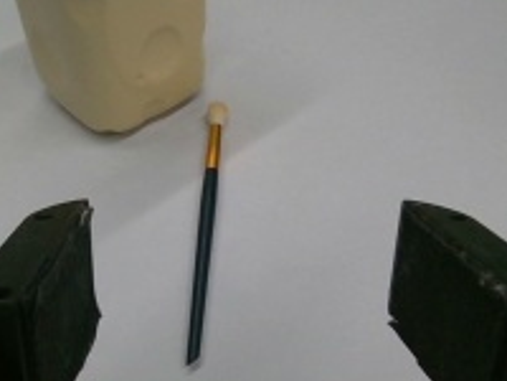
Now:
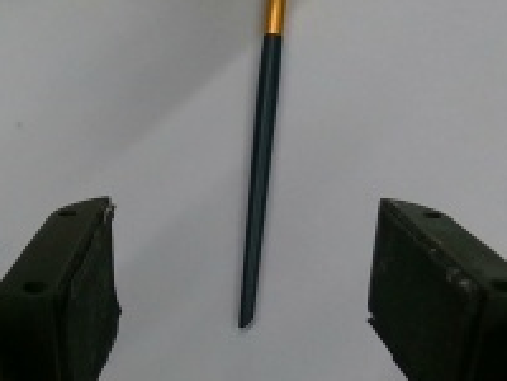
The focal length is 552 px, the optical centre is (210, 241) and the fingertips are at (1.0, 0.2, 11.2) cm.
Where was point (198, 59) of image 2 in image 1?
[157, 188]
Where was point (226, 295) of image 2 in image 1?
[175, 344]
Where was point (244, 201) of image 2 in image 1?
[191, 276]
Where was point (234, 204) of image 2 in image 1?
[182, 277]
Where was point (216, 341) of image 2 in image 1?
[167, 380]
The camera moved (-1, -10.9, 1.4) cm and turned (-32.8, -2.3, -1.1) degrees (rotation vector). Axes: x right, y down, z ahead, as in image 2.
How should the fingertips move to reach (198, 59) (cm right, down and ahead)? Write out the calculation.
Match in image 1: (157, 188)
Lens distortion: small
Without the rotation = (157, 188) rotated by (32.8, 2.3, 1.1) degrees = (174, -195)
Shift in y = -195 − 59 = -254 px
Pixels from centre = -195 − 241 = -436 px
Depth = (focal length × move down − pixels from centre × move ahead) / shift = (552 × (-10.9) − (-436) × 1.4) / (-254) = (-6016.8 − (-610.4)) / (-254) = -5406.4 / (-254) = 21.3 cm
Right of the camera = (x − centre x) × depth / focal length = (198 − 210) × 21.3 / 552 = -0.5 cm
Down from the camera = (y − centre y) × depth / focal length = (59 − 241) × 21.3 / 552 = -7.0 cm
Offset = (right, down, depth) − fingertips = (-0.5, -7.0, 21.3) − (1.0, 0.2, 11.2) = (-1.5, -7.2, 10.1) cm
Between the fingers? no
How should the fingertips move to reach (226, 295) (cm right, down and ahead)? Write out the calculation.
Match in image 1: (175, 344)
Lens distortion: small
Without the rotation = (175, 344) rotated by (32.8, 2.3, 1.1) degrees = (198, 15)
Shift in y = 15 − 295 = -280 px
Pixels from centre = 15 − 241 = -226 px
Depth = (focal length × move down − pixels from centre × move ahead) / shift = (552 × (-10.9) − (-226) × 1.4) / (-280) = (-6016.8 − (-316.4)) / (-280) = -5700.4 / (-280) = 20.4 cm
Right of the camera = (x − centre x) × depth / focal length = (226 − 210) × 20.4 / 552 = 0.6 cm
Down from the camera = (y − centre y) × depth / focal length = (295 − 241) × 20.4 / 552 = 2.0 cm
Offset = (right, down, depth) − fingertips = (0.6, 2.0, 20.4) − (1.0, 0.2, 11.2) = (-0.4, 1.8, 9.2) cm
Between the fingers? no
